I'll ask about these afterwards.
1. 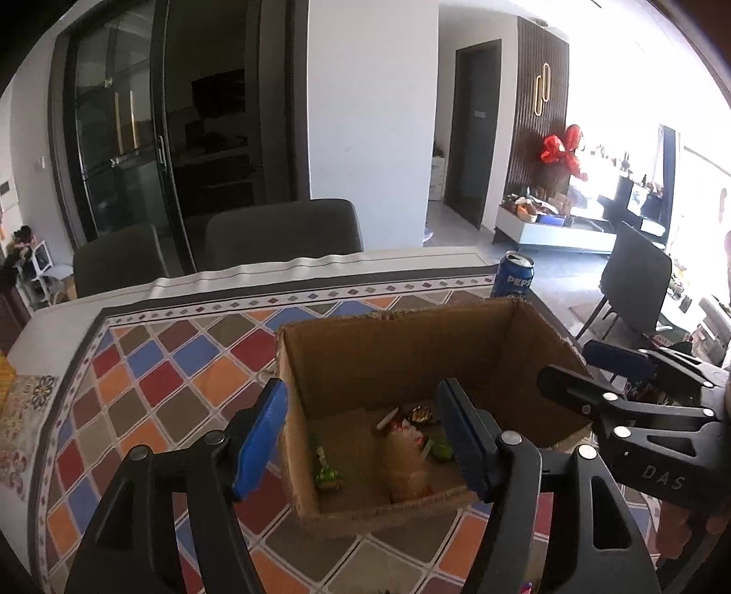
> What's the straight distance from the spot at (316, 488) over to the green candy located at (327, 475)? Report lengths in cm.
1.7
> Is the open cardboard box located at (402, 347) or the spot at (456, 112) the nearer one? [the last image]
open cardboard box located at (402, 347)
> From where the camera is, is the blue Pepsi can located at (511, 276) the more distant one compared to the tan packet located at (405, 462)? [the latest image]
yes
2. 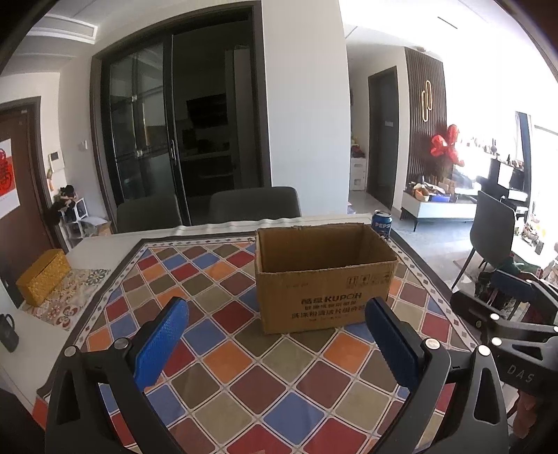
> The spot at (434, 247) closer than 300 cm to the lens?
yes
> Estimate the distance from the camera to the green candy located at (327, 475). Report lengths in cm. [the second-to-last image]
23.6
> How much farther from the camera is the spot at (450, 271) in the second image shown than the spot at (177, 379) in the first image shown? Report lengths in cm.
115.2
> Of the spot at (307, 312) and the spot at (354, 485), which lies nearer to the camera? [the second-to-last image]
spot at (354, 485)
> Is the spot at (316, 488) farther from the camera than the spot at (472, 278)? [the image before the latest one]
no
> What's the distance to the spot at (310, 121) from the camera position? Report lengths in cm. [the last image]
131.0
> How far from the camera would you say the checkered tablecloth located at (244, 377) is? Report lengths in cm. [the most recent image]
29.0
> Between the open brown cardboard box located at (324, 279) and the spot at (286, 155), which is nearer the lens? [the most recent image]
open brown cardboard box located at (324, 279)
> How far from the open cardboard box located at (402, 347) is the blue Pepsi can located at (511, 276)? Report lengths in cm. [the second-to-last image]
26.4
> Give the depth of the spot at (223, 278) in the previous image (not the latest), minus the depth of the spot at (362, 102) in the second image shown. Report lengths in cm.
-245.0
